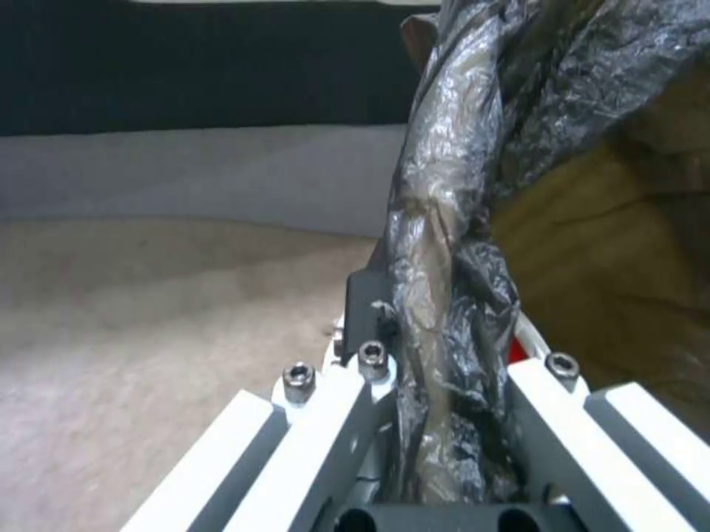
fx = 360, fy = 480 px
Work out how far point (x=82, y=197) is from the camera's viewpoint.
I'd estimate 54.5 cm.
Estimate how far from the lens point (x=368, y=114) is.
Its depth is about 49.9 cm.
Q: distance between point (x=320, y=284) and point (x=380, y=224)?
Somewhere around 12.9 cm.
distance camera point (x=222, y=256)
56.9 cm from the camera.
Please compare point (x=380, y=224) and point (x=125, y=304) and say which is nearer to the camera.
Closer: point (x=125, y=304)
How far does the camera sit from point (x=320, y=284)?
Point (x=320, y=284) sits about 55.4 cm away.
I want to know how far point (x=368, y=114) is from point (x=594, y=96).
About 38.5 cm apart.
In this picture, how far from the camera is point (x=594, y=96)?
That's 13.9 cm.
